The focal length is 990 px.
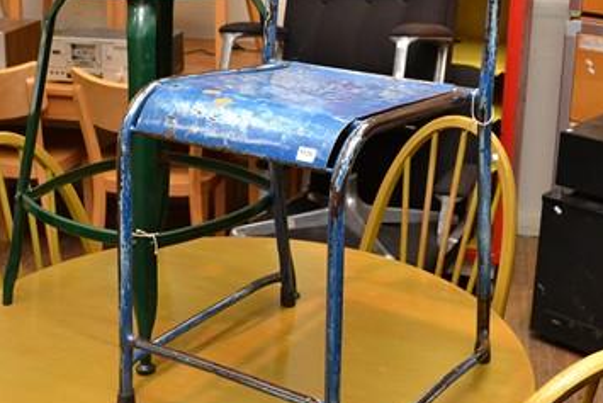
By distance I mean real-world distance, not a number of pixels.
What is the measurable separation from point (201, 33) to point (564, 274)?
1904 mm

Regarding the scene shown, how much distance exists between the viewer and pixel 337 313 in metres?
1.07

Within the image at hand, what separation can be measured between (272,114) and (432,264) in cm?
191

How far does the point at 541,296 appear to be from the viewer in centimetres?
283

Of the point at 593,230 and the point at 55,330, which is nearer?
the point at 55,330

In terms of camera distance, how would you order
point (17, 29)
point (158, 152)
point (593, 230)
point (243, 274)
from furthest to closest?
point (17, 29) > point (593, 230) > point (243, 274) > point (158, 152)

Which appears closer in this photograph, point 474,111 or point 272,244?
point 474,111

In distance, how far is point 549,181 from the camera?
3.67m

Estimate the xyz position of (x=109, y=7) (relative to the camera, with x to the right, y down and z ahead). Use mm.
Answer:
(-727, -733, 3703)

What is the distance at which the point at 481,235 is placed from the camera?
4.51 feet

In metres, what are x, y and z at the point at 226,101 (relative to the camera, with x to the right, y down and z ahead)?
(-0.09, -0.12, 1.14)

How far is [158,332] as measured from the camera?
1475mm

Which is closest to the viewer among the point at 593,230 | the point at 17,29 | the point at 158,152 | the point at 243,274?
the point at 158,152

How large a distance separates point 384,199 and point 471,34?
6.14 feet

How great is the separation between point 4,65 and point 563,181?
1795 millimetres

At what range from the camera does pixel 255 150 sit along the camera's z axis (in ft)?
3.55

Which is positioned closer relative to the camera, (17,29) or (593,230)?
(593,230)

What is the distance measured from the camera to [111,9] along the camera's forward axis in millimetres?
3662

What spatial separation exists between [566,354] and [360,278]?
133 cm

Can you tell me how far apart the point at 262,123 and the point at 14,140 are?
31.3 inches

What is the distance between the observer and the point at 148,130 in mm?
1134

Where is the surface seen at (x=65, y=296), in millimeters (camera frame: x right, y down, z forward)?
(-377, 152, 1586)

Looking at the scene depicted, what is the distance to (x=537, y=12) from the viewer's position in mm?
3524
